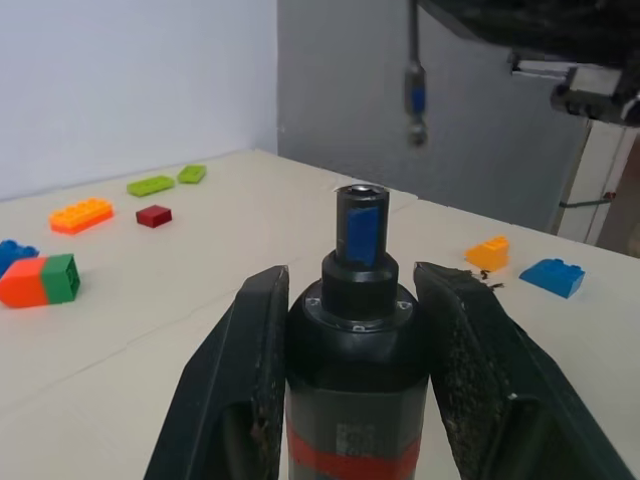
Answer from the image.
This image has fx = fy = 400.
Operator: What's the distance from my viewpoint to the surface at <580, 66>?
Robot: 11.2 cm.
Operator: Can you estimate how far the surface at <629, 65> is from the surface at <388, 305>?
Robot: 9.3 cm.
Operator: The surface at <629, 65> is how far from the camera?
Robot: 10.3 cm.
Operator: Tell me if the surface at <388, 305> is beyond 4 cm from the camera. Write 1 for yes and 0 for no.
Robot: 1
